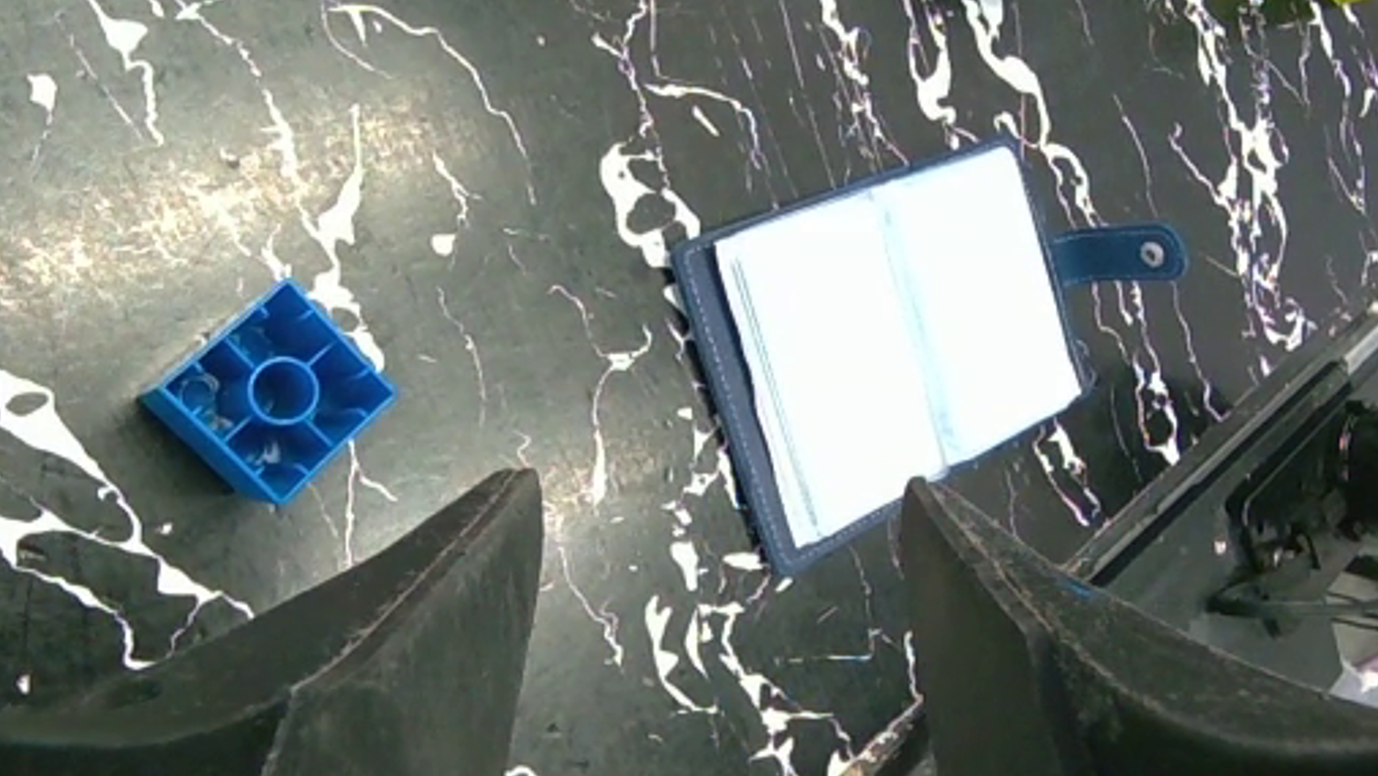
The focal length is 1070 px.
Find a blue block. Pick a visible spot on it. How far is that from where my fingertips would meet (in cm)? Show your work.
Where the fingertips would meet: pixel (718, 501), depth ≈ 14.9 cm
Blue block: pixel (276, 396), depth ≈ 21.2 cm
Forward = object depth - fingertip depth = 21.2 - 14.9 = 6.3 cm
Right of the fingertips ≈ -8.9 cm
Down from the fingertips ≈ -1.3 cm
Straight-line distance = √(forward² + right² + down²) = √(6.3² + (-8.9)² + (-1.3)²) = 11.0 cm
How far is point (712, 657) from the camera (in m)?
0.309
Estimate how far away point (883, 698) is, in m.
0.345
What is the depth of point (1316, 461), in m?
0.495
